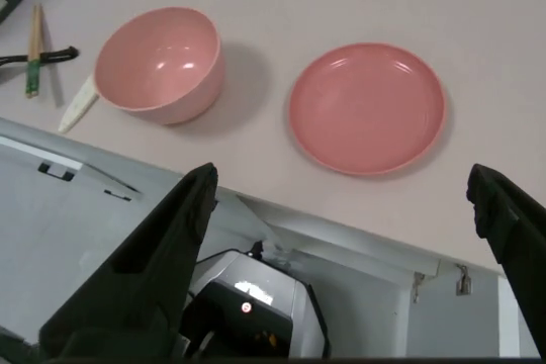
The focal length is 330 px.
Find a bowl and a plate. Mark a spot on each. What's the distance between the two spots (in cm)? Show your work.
Bowl: at (160, 61), depth: about 41.5 cm
Plate: at (367, 97), depth: about 37.9 cm
Difference in the image plane: about 26.2 cm
Depth difference = 41.5 - 37.9 = 3.6 cm
Distance = sqrt(difference in the image plane^2 + depth difference^2) = sqrt(26.2^2 + 3.6^2) = 26.4 cm
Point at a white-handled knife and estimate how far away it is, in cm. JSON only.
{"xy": [86, 96], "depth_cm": 43.8}
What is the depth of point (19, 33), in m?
0.513
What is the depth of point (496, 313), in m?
0.304
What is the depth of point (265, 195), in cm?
35.3
